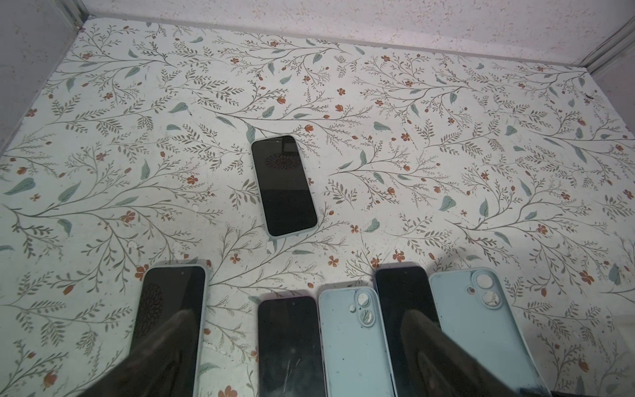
When you look at this picture and think about how far things are from the camera, which would you say is nearer, pixel <102, 201> or pixel <188, 128>? Reply in plain English. That would be pixel <102, 201>.
Let me know the depth of pixel <461, 187>. Reply in plain English. Approximately 36.1 cm.
From the camera, how far is pixel <368, 230>? Reply in plain English. Roughly 31.8 cm.
